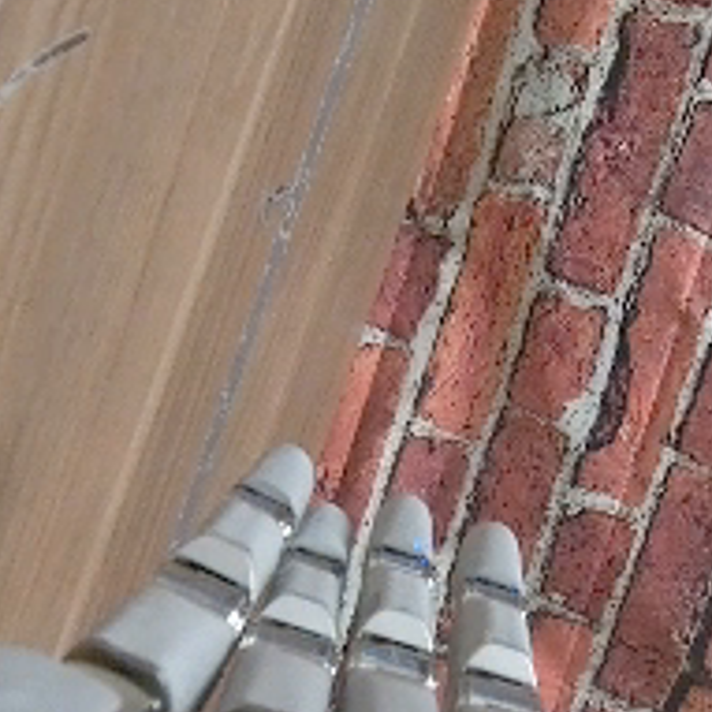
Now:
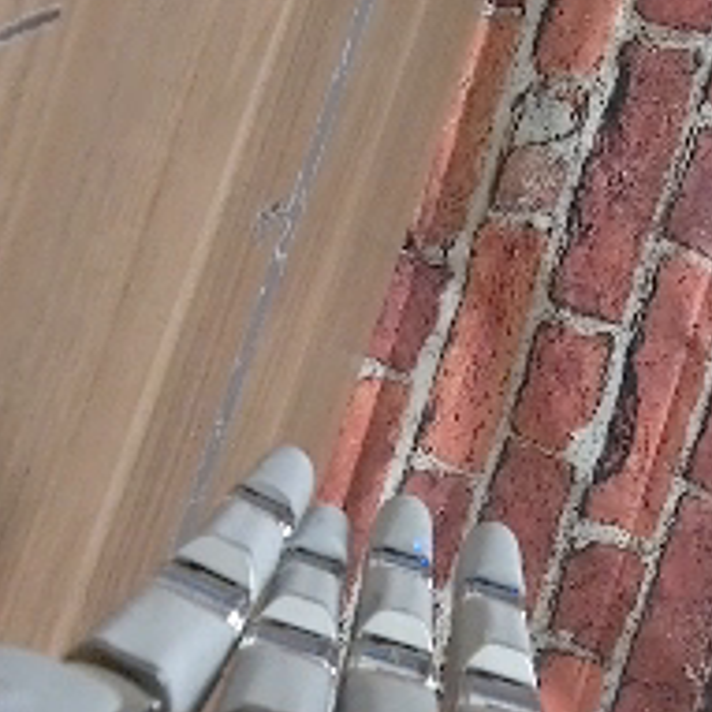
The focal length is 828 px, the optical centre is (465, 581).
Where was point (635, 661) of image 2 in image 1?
[623, 624]
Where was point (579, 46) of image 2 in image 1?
[580, 18]
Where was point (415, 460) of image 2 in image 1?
[414, 426]
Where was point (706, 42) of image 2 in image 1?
[706, 16]
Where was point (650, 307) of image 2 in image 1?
[644, 281]
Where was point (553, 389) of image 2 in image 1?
[549, 359]
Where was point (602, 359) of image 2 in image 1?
[596, 331]
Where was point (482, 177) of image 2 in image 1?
[483, 147]
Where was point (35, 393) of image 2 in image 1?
[62, 376]
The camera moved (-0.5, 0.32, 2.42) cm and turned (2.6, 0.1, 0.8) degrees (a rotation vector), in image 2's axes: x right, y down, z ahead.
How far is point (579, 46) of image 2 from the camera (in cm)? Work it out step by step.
Same point in image 1: (580, 18)
Lens distortion: small, but non-square pixels can throw off triangulation
Estimated depth ~ 62.3 cm
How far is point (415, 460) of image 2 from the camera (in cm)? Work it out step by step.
Same point in image 1: (414, 426)
Lens distortion: small, but non-square pixels can throw off triangulation
Estimated depth ~ 64.8 cm
